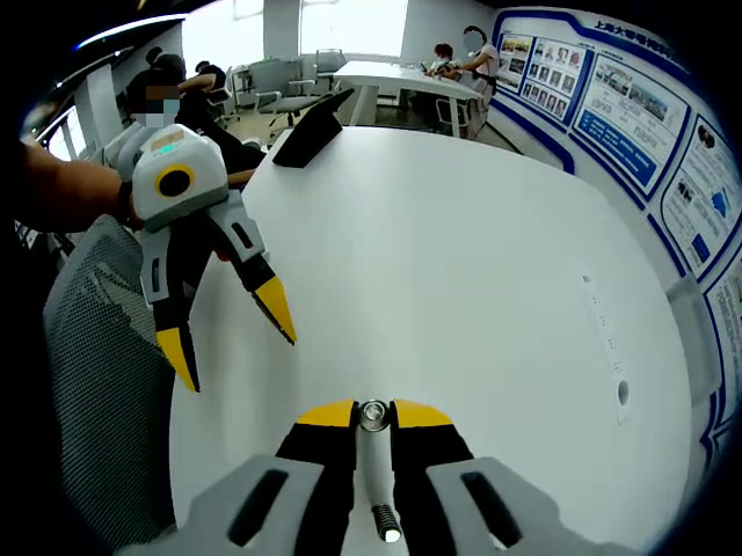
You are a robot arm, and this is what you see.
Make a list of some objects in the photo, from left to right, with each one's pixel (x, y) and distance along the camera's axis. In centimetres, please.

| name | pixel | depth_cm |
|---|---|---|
| gray office chair | [443, 109] | 166.8 |
| white table | [497, 291] | 27.9 |

